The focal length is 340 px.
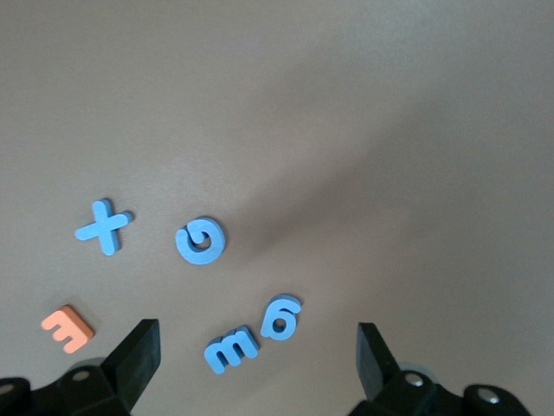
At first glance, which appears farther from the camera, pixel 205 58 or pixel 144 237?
pixel 144 237

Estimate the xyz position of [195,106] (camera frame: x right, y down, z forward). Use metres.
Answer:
(-0.055, -0.069, 0.219)

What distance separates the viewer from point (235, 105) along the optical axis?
22.0 cm

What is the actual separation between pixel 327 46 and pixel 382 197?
105mm

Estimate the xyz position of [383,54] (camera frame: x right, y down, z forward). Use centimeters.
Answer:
(6.7, -10.2, 21.5)

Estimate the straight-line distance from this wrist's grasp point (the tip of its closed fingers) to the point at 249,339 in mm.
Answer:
88

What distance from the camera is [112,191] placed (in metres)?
0.229

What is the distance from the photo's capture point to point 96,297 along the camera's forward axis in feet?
0.799

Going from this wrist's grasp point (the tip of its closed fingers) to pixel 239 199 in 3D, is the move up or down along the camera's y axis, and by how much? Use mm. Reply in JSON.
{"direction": "up", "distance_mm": 70}

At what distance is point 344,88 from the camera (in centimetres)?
21.9

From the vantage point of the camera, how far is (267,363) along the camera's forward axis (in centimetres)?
25.6

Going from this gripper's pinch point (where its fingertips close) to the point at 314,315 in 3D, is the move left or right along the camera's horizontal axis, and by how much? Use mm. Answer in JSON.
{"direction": "right", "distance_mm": 36}

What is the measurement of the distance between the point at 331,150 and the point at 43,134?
193mm

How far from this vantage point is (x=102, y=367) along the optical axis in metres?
0.114

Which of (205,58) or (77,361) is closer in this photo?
(205,58)

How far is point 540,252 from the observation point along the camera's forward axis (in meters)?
0.242

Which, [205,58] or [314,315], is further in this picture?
[314,315]

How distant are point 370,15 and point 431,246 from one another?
0.160 metres

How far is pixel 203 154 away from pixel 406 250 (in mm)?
157

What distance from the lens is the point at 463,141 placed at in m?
0.226

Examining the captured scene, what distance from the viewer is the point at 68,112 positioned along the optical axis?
0.219m

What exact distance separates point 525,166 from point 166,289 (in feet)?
0.877

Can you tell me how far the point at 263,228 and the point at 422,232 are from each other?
4.45 inches

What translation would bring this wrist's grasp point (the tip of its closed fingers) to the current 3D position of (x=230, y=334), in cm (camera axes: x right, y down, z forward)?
(-2.6, 2.8, 8.2)

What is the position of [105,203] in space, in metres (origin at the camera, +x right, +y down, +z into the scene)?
(-0.118, -0.006, 0.225)
